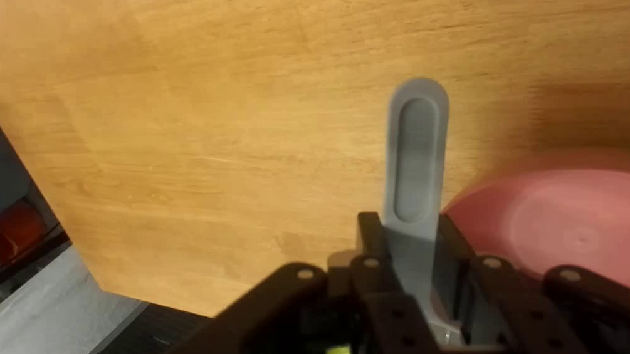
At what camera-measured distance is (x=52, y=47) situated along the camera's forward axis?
16.84 inches

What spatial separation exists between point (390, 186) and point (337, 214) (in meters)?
0.222

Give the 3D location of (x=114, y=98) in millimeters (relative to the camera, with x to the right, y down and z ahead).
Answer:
(-182, -72, 423)

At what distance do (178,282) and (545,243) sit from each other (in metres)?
0.411

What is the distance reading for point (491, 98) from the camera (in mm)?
263

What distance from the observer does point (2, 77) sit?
49.2 centimetres

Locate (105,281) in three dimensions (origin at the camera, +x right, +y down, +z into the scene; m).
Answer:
(-0.294, 0.146, 0.644)

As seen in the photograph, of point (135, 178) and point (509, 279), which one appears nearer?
point (509, 279)

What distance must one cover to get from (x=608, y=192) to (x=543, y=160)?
2.91 inches

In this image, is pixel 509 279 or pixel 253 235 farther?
pixel 253 235

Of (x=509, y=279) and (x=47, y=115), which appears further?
(x=47, y=115)

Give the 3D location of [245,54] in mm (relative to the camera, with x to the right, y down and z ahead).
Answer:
(-49, -86, 329)

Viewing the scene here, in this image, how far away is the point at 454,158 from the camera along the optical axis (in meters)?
0.293

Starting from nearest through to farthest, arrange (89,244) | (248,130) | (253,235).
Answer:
(248,130), (253,235), (89,244)

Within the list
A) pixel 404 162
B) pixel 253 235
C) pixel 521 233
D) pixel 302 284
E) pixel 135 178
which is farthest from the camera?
pixel 135 178

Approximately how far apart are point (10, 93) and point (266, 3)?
14.17 inches

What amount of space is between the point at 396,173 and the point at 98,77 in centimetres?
36.0

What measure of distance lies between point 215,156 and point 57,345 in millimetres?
1629

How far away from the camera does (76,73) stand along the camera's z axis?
43.0 centimetres

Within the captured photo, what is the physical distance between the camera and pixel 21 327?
5.033 ft

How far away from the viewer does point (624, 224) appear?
0.262m

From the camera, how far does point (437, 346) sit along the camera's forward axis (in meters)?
0.087

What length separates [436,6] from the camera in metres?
0.252
